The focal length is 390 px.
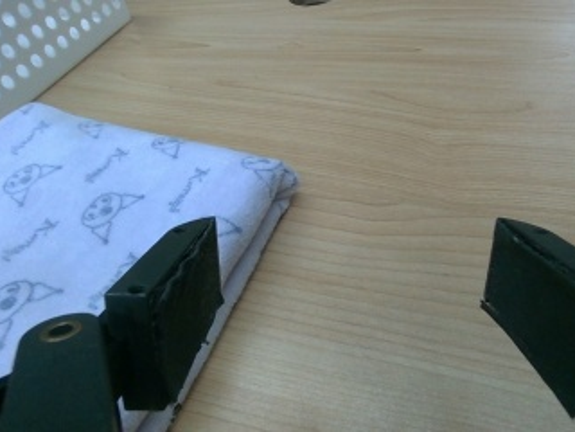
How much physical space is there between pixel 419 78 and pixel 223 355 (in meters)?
0.211

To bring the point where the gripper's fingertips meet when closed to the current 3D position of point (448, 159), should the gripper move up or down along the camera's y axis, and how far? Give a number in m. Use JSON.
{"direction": "up", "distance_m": 0.037}

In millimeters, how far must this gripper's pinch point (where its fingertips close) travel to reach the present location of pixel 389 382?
63

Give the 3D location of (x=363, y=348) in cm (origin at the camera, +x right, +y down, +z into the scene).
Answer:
(3.0, 5.1, 14.8)

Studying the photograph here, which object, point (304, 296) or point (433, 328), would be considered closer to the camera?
point (433, 328)

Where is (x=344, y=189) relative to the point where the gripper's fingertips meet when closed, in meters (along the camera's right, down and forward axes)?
(0.012, -0.020, 0.092)

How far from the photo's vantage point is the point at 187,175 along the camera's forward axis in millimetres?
191

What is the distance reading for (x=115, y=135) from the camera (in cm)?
22.8

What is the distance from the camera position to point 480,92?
9.28 inches

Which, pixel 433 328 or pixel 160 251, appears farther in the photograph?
pixel 433 328

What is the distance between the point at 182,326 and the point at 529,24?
0.329 m

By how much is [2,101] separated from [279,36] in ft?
0.693

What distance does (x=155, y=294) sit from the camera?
0.069 metres

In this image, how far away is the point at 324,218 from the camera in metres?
0.193

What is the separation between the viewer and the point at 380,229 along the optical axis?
0.183m

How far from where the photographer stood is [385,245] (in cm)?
17.6

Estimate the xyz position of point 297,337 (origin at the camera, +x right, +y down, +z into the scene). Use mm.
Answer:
(4, 48, 156)

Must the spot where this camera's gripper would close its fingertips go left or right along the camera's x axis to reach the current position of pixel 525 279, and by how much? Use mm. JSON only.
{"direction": "right", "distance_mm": 32}

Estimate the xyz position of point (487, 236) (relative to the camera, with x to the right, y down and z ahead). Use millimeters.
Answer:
(91, 9, 169)

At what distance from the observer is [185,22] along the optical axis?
375 millimetres

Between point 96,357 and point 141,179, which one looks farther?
point 141,179

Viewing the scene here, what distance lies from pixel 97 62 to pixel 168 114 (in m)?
0.124

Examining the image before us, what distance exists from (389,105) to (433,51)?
72 millimetres

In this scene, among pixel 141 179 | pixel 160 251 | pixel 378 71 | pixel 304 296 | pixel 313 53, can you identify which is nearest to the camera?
pixel 160 251

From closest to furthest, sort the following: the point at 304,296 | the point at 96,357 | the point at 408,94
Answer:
the point at 96,357
the point at 304,296
the point at 408,94

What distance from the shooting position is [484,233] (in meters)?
0.171

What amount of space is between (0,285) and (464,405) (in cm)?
18.6
